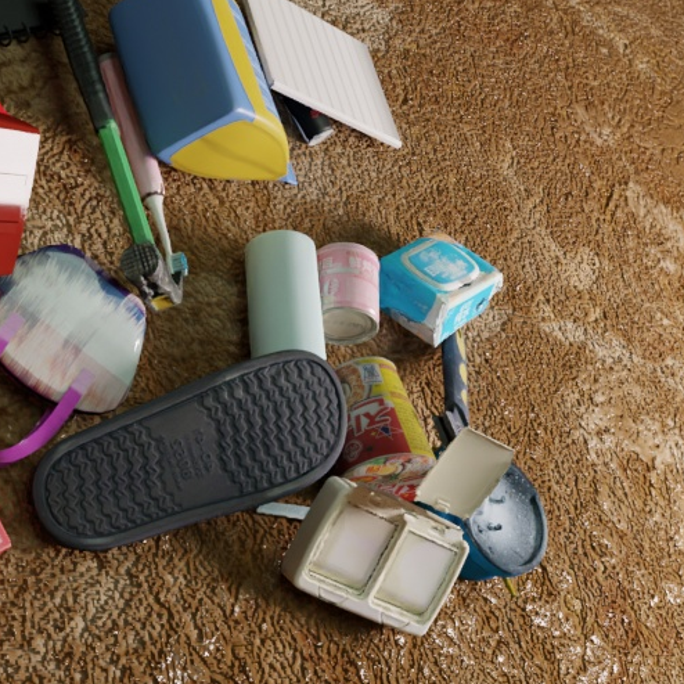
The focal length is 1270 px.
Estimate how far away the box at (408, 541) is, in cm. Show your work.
Endpoints: (467, 429), (376, 623)
Physical size ≈ 17.3 cm
Size in pixels = √((467 - 376)² + (623 - 429)²) = 214 px
Distance from the camera = focal length · physical size / size in pixels = 1270 · 17.3 / 214 = 102.7 cm
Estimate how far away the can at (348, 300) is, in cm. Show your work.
Endpoints: (347, 242), (347, 345)
Physical size ≈ 9.6 cm
Size in pixels = 345 - 242 = 103 px
Distance from the camera = focal length · physical size / size in pixels = 1270 · 9.6 / 103 = 118.4 cm
